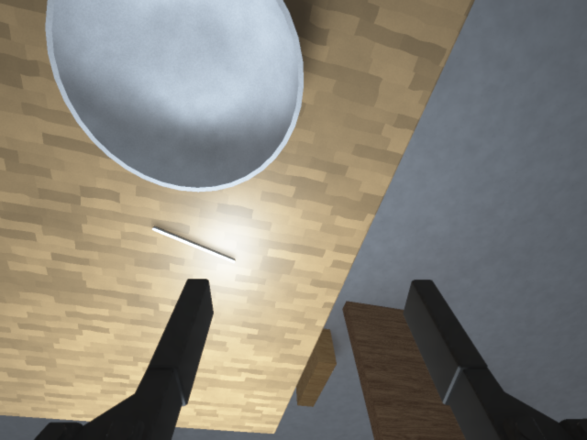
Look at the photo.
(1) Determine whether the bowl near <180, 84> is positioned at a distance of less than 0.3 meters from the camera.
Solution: yep
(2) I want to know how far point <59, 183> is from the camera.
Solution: The range from the camera to point <59, 183> is 0.234 meters.
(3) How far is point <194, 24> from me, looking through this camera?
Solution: The camera is separated from point <194, 24> by 0.181 meters.
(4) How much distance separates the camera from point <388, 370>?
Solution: From the viewpoint of this photo, point <388, 370> is 1.311 meters away.
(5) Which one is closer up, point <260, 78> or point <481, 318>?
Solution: In the depth comparison of point <260, 78> and point <481, 318>, the closer one is point <260, 78>.
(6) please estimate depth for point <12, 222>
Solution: The estimated depth of point <12, 222> from the camera is 0.249 meters.
